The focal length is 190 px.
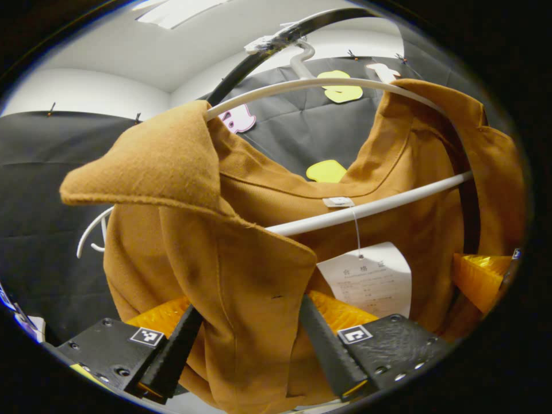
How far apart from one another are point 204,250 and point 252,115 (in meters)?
0.853

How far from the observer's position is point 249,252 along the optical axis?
0.310 ft

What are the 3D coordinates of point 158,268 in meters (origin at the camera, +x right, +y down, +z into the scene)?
(-0.080, 0.049, 0.103)

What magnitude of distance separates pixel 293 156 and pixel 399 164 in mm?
611

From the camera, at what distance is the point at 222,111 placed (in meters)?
0.095

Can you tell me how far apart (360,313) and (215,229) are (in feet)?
0.331

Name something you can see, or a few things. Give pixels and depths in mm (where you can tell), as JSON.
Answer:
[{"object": "white hanger", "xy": [344, 214]}, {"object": "paper tag", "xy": [372, 279]}, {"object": "black rail", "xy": [252, 64]}, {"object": "brown jacket", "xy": [229, 276], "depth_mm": 97}]

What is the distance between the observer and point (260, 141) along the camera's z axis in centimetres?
73.7

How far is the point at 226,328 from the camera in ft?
0.314

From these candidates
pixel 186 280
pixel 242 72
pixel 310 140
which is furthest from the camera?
pixel 310 140

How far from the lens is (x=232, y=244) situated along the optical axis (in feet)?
0.303

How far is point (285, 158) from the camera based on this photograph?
688mm

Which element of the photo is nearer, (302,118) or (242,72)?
(242,72)

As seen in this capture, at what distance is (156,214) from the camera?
0.099 meters

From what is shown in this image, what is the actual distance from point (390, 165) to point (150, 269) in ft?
0.594

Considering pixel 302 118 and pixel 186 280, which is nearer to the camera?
pixel 186 280

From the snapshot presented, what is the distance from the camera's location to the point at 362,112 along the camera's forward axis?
0.575 metres

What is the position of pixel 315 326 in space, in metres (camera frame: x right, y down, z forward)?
(0.025, 0.074, 0.080)
